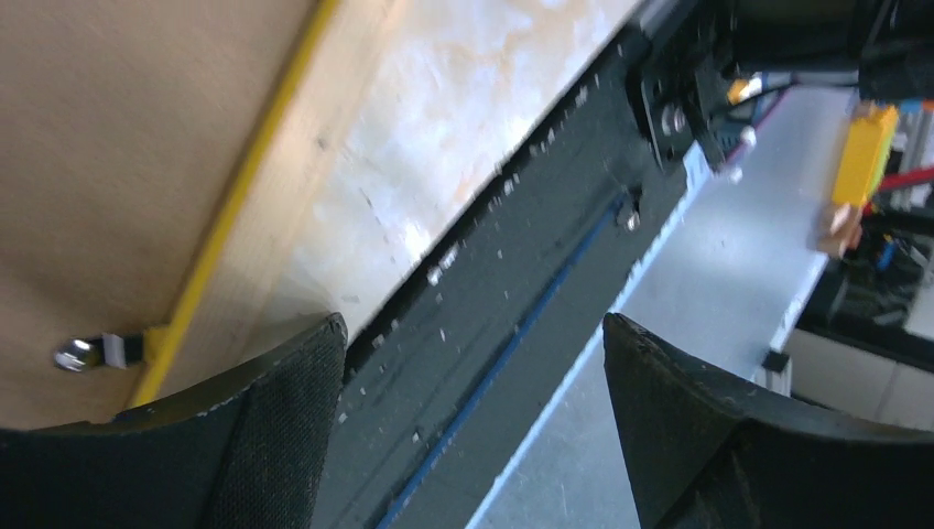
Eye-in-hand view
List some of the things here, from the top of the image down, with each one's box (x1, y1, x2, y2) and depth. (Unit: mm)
1. yellow object: [129, 0, 340, 407], 118 mm
2. yellow object: [727, 79, 750, 105], 273 mm
3. yellow object: [832, 105, 899, 207], 533 mm

